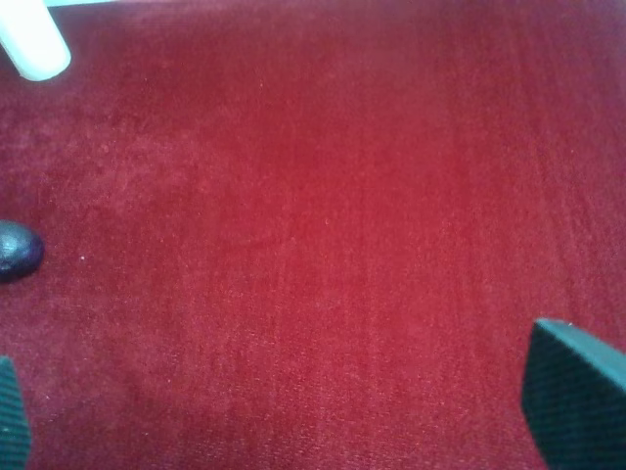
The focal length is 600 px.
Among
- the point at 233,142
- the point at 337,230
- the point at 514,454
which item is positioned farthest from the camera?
the point at 233,142

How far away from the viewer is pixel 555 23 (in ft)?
1.81

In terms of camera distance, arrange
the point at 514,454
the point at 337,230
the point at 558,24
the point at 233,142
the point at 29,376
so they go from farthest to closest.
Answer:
the point at 558,24 → the point at 233,142 → the point at 337,230 → the point at 29,376 → the point at 514,454

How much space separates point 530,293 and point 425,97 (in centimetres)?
19.7

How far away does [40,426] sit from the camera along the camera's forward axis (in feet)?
1.23

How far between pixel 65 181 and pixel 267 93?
0.18 meters

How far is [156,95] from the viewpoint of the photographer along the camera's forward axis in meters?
0.53

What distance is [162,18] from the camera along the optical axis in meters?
0.59

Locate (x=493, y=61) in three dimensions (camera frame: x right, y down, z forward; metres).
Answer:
(0.153, -0.163, 0.530)

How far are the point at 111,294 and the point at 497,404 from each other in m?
0.27

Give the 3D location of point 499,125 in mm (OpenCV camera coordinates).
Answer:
(146, -98, 488)

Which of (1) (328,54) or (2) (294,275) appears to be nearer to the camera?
(2) (294,275)

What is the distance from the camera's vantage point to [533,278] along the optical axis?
1.348ft

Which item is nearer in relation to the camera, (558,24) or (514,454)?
(514,454)

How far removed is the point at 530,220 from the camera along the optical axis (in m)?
0.44

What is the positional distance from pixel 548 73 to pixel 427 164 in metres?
0.15

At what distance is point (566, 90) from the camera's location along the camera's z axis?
19.92 inches

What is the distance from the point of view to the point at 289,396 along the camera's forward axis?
1.232ft

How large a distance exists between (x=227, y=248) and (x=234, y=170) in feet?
0.24

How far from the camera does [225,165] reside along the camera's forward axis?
48.1 cm

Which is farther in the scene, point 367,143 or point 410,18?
point 410,18

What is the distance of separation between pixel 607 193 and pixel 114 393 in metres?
0.37

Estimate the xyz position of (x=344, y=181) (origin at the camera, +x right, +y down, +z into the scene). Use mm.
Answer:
(20, -51, 466)
